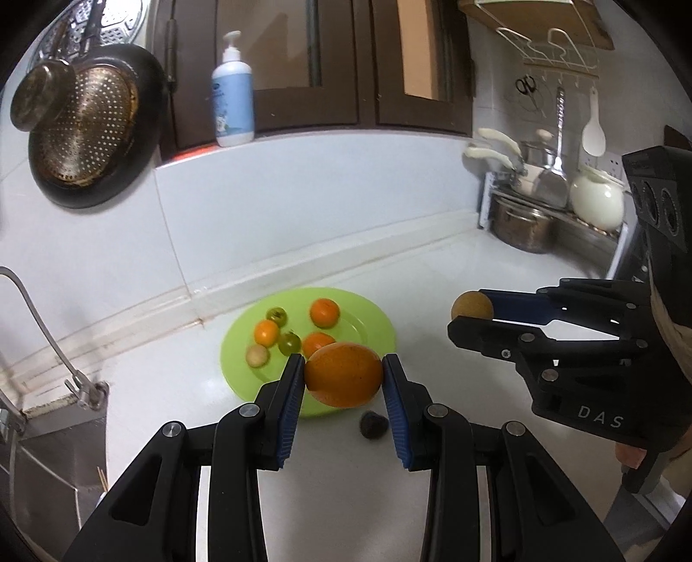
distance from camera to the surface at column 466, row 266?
It's about 0.492 meters away.
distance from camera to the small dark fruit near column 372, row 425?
It's about 0.221 meters away.
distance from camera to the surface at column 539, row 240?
It's about 0.519 meters away.
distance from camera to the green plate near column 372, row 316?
It's about 0.357 meters away.
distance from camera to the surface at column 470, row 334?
It's about 0.127 meters away.
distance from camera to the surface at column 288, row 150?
It's about 0.347 meters away.
